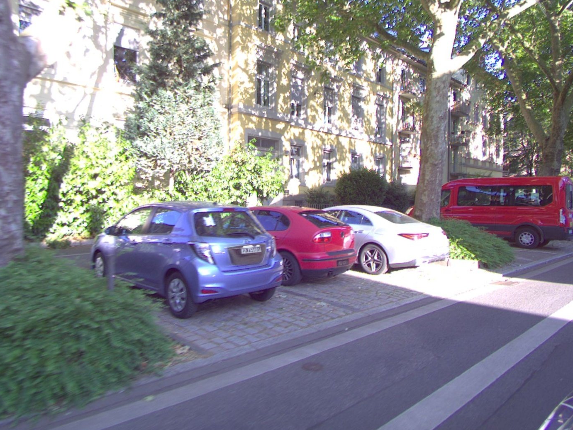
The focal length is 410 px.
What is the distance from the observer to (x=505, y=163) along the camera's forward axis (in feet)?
172

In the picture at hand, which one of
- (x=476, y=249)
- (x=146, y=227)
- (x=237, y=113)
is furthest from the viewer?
(x=237, y=113)

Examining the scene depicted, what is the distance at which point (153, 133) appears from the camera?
43.0 ft

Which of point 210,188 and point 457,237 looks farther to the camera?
point 210,188

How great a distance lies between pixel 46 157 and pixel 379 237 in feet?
30.1

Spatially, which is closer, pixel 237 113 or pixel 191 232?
pixel 191 232

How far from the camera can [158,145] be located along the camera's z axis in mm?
12931

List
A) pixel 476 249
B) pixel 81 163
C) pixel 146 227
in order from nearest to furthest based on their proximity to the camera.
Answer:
pixel 146 227
pixel 476 249
pixel 81 163

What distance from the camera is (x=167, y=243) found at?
5.56m

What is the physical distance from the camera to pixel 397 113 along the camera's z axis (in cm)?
3276

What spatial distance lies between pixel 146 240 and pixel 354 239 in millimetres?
4131

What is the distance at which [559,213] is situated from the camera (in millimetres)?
14715

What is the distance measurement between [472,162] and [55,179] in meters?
42.5

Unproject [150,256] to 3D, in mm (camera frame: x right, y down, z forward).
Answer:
(-1911, 568, 5632)

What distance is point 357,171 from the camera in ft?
77.4

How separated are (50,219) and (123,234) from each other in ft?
18.3

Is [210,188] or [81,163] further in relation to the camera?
[210,188]

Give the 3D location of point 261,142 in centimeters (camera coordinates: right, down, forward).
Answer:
(-142, -389, 2301)

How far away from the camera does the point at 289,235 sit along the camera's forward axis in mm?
7581

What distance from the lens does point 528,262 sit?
11.5 metres

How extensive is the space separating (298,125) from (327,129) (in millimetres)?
2731

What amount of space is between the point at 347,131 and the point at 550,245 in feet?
46.7

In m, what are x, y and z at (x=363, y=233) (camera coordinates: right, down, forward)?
(1.66, 0.38, 9.26)
